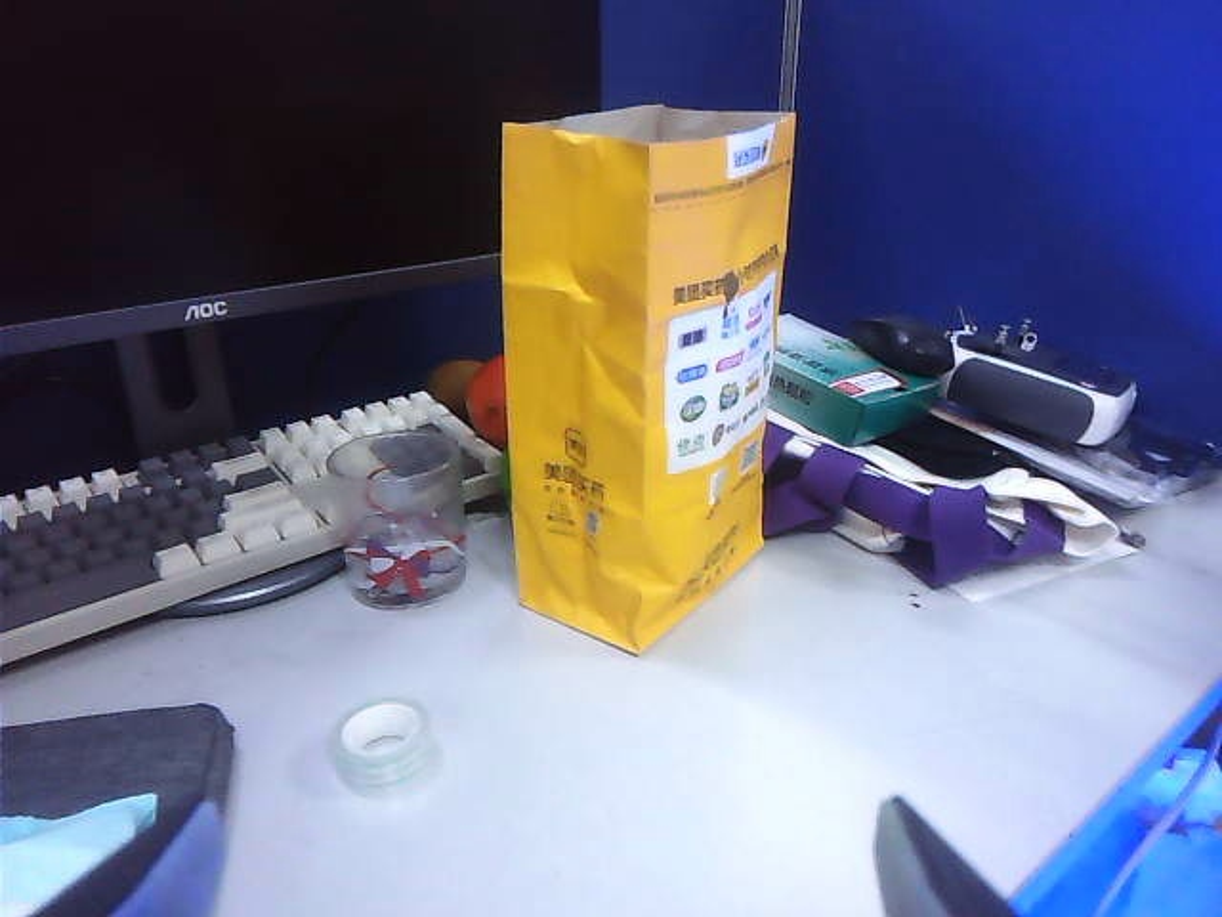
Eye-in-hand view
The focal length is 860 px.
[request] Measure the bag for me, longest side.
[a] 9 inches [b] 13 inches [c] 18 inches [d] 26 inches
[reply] b
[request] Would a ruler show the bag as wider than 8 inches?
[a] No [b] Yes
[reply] a
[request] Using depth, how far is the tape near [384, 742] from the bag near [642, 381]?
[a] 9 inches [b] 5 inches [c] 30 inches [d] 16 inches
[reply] a
